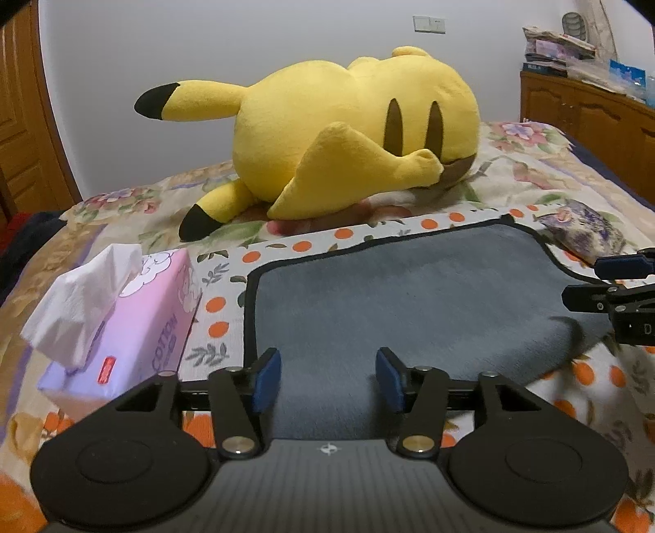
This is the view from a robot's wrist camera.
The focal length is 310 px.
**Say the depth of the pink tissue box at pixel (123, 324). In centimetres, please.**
17.5 cm from the camera.

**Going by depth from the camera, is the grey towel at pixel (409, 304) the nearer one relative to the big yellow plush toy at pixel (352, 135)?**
Yes.

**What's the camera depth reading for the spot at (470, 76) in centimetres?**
122.0 cm.

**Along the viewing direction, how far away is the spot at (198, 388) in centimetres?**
About 9.2 cm.

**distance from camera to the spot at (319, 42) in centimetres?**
106.9 cm from the camera.

